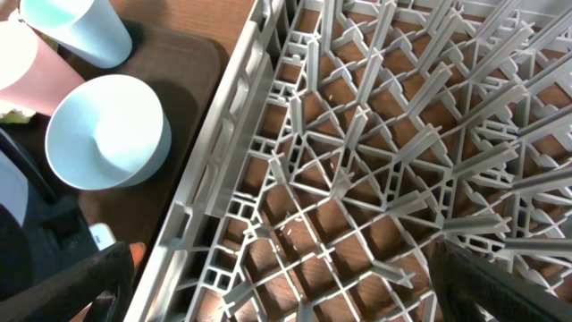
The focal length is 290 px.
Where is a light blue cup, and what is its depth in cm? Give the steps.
Pixel: (108, 135)
Edges: (100, 77), (113, 186)
Span in the image = √((113 − 100)² + (186 − 77)²) = 110 px
Actual span ≈ 11.4 cm
Distance = focal length × actual span / span in the image = 290 × 11.4 / 110 = 30.1 cm
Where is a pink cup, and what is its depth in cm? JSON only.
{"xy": [38, 77], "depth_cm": 27.4}
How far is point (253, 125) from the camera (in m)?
0.293
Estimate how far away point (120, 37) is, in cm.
33.2
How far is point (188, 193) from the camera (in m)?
0.206
